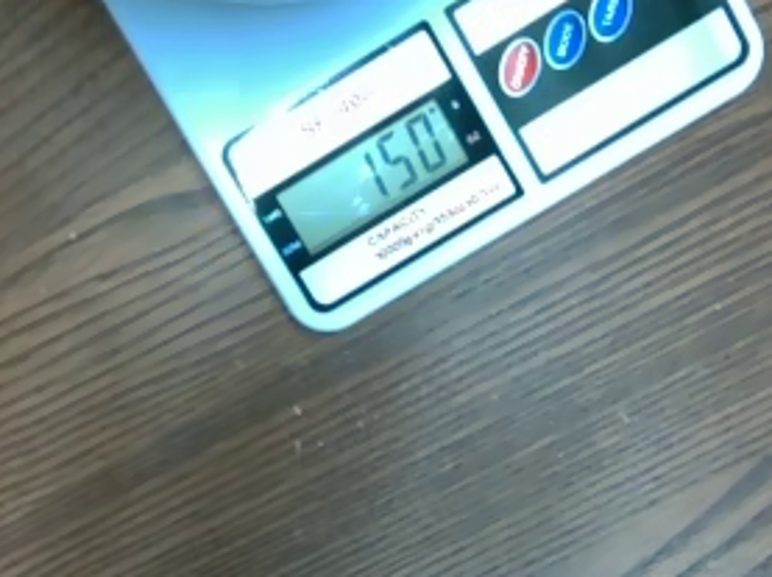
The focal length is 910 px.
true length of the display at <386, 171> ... 0.052 m
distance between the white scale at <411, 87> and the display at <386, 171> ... 0.024 m
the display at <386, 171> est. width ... 0.020 m
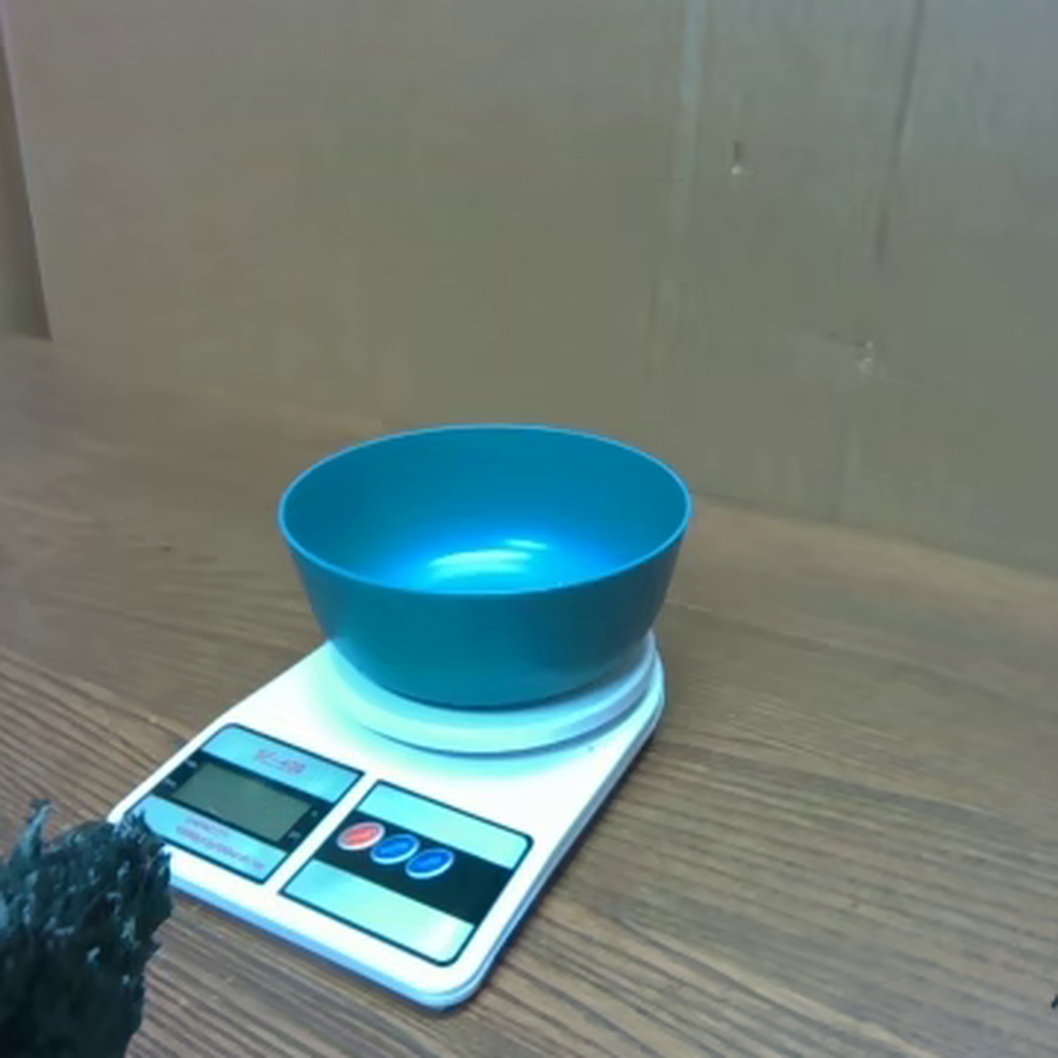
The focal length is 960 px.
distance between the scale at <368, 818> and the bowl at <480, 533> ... 0.168 m
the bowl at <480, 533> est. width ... 0.137 m
